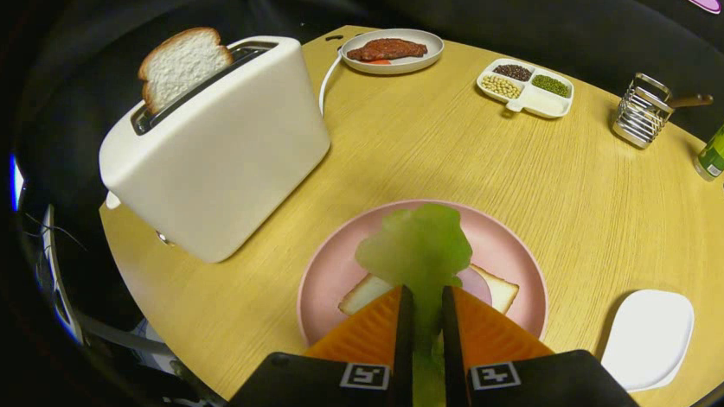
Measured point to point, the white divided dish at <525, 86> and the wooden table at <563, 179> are 20.1 cm apart.
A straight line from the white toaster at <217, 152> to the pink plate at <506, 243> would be 25.2 cm long.
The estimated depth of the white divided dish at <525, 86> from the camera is 34.8 cm.
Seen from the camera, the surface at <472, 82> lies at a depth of 40.1 cm.
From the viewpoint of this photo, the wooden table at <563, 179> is 26.1 cm away.
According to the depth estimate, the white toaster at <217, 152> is 20.0 cm from the camera.
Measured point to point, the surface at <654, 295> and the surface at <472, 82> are 44.1 cm apart.
